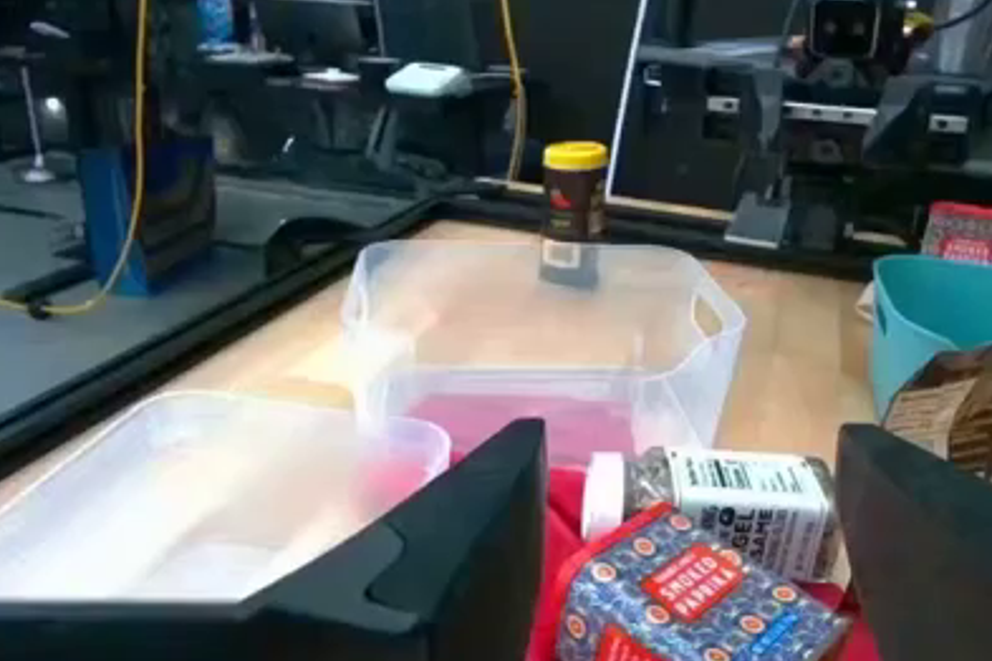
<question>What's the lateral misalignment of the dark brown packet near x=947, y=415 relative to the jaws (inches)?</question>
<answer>Right by 4.9 in</answer>
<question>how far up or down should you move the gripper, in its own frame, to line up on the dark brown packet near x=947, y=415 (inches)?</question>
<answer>Down by 3.4 in</answer>
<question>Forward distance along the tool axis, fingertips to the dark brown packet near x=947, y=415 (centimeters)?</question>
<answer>~18.8 cm</answer>
